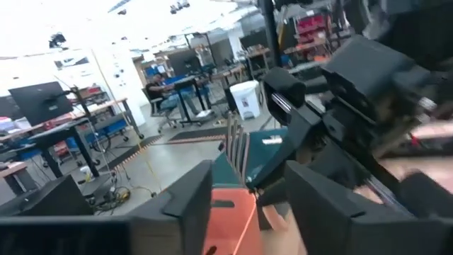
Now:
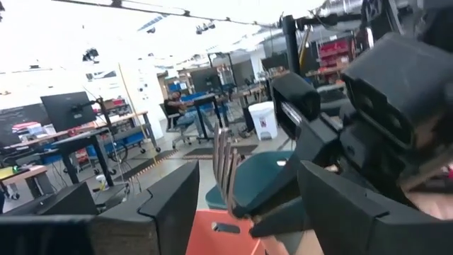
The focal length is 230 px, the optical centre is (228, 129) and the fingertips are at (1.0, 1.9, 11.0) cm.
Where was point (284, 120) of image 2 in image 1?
[275, 109]
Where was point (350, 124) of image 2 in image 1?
[331, 108]
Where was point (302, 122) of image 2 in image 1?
[292, 110]
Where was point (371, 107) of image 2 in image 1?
[346, 93]
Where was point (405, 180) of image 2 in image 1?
[374, 150]
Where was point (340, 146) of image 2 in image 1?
[323, 127]
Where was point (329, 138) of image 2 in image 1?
[314, 121]
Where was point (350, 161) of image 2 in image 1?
[332, 138]
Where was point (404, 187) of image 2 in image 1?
[375, 155]
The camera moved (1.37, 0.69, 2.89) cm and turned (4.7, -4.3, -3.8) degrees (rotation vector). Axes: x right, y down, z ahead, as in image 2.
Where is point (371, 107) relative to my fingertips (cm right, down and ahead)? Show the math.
Match in image 1: (346, 93)
Lens distortion: small
Corrected for the turn = (346, 93) rotated by (-4.7, 4.3, 3.8) degrees = (369, 120)
Shift in y = 120 - 107 = 13 px
Pixels from centre = 120 - 129 = -9 px
Depth = (focal length · move down - pixels from centre · move ahead) / shift = (230 · 0.69 - (-9) · 2.89) / 13 = (158.7 - (-26.01)) / 13 = 184.71 / 13 = 14.2 cm
Right of the camera ≈ 9.0 cm
Down from the camera ≈ -1.4 cm
Offset = (right, down, depth) - fingertips = (9.0, -1.4, 14.2) - (1.0, 1.9, 11.0) = (8.0, -3.3, 3.2) cm
Between the fingers? no
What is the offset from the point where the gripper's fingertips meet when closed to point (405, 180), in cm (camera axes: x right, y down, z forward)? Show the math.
Match in image 1: (374, 150)
Lens distortion: small, but there's too little parallax to triangulate reliably
Depth by eye ≈ 14.8 cm
Right of the camera ≈ 11.5 cm
Down from the camera ≈ 3.4 cm
Offset = (right, down, depth) - fingertips = (11.5, 3.4, 14.8) - (1.0, 1.9, 11.0) = (10.5, 1.5, 3.8) cm
Between the fingers? no
